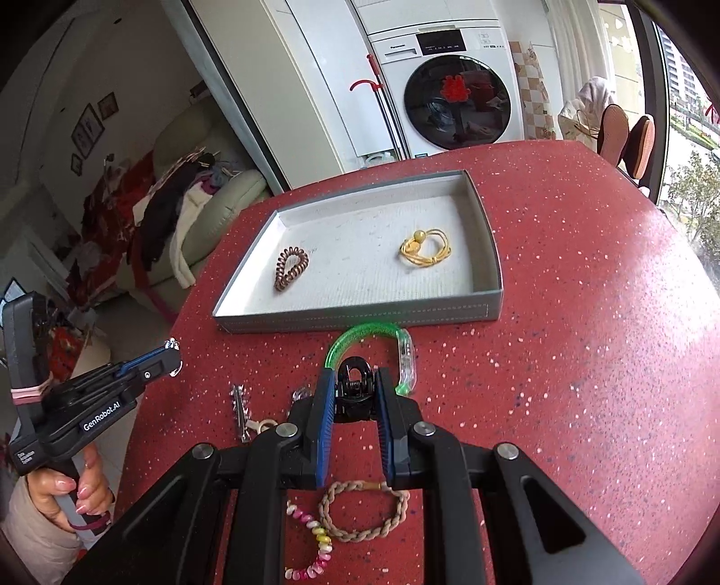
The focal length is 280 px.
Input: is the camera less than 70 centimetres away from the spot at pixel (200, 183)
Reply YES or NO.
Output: NO
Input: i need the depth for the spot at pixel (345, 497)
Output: 15.9 centimetres.
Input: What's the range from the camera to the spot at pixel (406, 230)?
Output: It's roughly 31.1 centimetres from the lens.
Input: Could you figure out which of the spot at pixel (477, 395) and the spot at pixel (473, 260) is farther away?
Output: The spot at pixel (473, 260) lies farther out.
